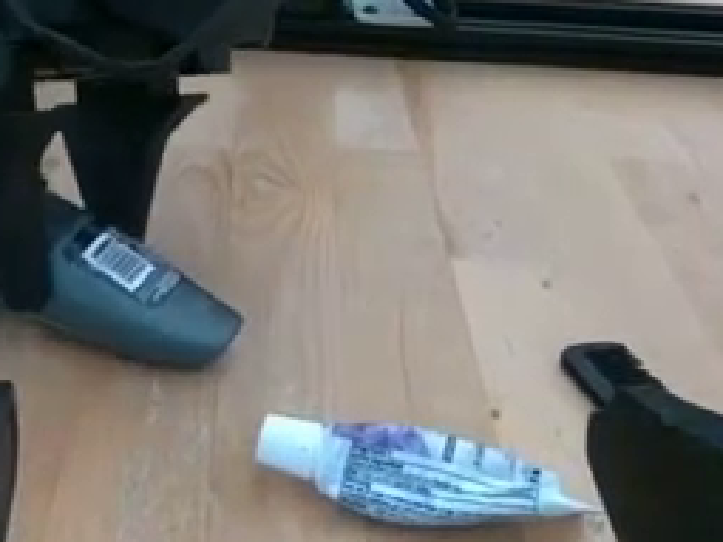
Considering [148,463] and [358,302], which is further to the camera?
[358,302]

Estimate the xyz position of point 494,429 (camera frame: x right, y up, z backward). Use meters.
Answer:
(0.043, -0.053, -0.320)

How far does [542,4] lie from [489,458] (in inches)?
16.14

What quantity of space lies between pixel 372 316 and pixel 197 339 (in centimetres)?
7.5

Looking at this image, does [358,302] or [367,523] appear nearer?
[367,523]

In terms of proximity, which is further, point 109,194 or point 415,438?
point 109,194

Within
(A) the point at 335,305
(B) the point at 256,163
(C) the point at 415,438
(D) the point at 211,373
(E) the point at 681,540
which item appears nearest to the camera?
(E) the point at 681,540

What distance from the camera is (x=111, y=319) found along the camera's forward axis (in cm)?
30.8

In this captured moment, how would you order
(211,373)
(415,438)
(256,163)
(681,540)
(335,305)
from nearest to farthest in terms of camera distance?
(681,540), (415,438), (211,373), (335,305), (256,163)

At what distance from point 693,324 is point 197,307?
0.640 feet

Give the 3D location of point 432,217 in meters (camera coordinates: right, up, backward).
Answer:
(0.030, 0.024, -0.424)

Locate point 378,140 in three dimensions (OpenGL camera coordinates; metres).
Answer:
(0.007, 0.066, -0.477)

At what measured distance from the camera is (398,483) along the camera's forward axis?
0.273 m

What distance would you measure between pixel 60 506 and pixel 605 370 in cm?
19.4

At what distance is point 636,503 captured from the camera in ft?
0.339

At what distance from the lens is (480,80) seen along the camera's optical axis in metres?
0.554

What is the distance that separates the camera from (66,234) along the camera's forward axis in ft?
1.022

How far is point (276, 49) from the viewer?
1.831ft

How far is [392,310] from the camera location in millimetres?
365

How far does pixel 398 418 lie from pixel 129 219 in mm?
129

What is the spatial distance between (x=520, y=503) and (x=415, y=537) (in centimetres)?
3.3

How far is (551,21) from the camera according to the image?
60.1 centimetres

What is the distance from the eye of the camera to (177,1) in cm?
28.1
